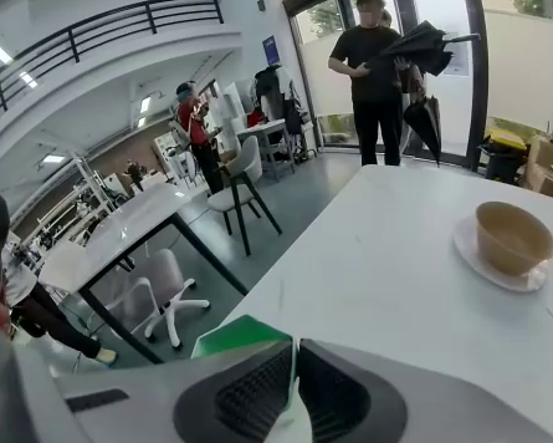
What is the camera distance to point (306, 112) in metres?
2.737

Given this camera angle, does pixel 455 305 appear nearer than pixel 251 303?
Yes

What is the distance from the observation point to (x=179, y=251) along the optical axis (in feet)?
6.388

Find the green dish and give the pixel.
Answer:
(231, 339)

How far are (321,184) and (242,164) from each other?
111.6 centimetres

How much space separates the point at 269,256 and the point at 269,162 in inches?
76.04

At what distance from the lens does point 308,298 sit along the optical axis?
0.702ft

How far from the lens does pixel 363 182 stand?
0.419 metres

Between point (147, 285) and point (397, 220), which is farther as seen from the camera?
point (147, 285)

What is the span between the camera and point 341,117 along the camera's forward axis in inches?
113.58

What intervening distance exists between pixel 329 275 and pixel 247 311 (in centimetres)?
11.8

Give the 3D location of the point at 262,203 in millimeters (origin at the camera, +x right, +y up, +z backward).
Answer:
(-105, 138, -1448)

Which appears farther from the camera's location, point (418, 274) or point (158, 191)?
point (158, 191)

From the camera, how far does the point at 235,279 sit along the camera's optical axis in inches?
39.24

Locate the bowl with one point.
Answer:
[512,238]

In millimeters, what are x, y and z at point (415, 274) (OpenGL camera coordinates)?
(171, -61, -187)

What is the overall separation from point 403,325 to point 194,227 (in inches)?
99.76

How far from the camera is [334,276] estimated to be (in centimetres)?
22.7

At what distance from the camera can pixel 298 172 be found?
9.369ft
